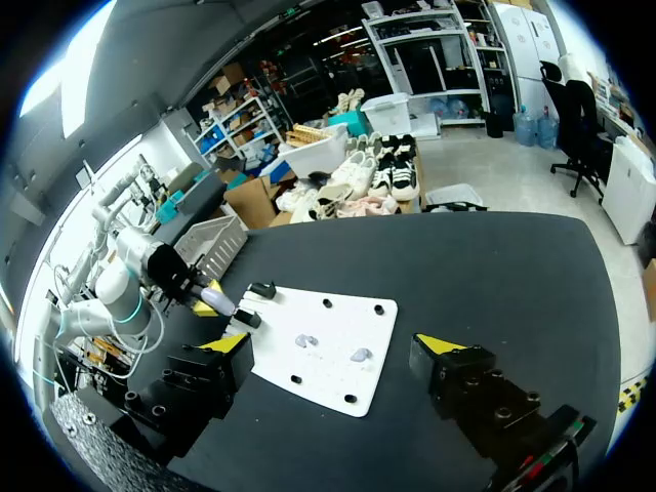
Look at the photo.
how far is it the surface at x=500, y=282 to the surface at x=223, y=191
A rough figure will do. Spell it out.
one hundred sixty-six centimetres
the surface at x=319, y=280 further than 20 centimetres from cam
yep
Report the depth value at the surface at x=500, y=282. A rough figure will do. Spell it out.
twenty-three centimetres
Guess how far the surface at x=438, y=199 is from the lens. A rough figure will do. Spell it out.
one hundred forty-five centimetres
